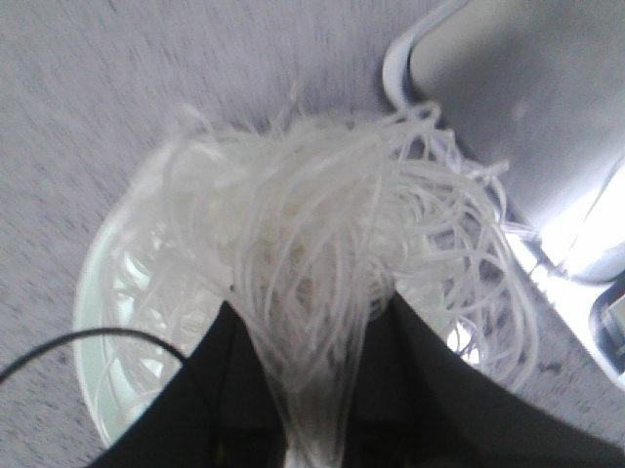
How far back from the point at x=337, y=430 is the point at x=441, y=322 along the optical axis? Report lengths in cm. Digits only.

13.9

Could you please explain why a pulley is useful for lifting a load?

A pulley changes the direction of the pull, and several used together can reduce the force needed to lift a load.

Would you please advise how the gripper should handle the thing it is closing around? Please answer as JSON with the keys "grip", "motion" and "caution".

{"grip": "close gently but firmly around the middle of the bunch", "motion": "lift slowly and steadily", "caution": "loose ends may snag, slip out or trail behind"}

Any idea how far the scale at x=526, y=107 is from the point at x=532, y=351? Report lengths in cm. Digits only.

12.3

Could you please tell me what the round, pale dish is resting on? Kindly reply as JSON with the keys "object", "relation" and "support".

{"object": "round pale dish", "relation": "on", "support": "grey speckled surface"}

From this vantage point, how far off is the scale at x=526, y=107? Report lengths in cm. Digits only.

22.8

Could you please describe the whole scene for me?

A black two-fingered gripper is around a tangled bunch of thin, whitish, translucent strands, with a round pale dish beneath them. The dish sits on a grey speckled surface, with a shiny metallic object at the upper right. A thin dark cable-like line curves in from the left.

